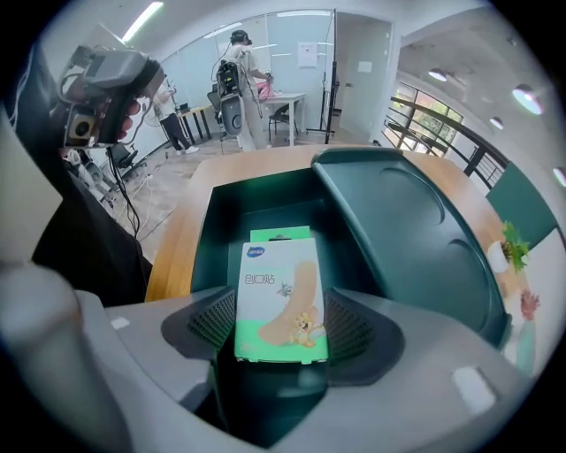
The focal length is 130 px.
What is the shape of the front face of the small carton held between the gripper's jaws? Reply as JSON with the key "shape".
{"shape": "rectangle"}
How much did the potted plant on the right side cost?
The photo can't tell us what the plant cost.
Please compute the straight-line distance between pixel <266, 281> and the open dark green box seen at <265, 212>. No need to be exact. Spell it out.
Ten centimetres
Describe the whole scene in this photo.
A gripper with dark jaws holds a white and green carton with a cartoon animal on it over an open dark green container on a wooden table. Behind the table is a bright indoor room where people are standing, one of them wearing a backpack-like device near a white table. Some plants sit toward the right edge.
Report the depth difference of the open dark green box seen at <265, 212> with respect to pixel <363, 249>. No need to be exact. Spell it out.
Ten centimetres
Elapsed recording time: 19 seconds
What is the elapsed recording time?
The elapsed recording time is 19 seconds.
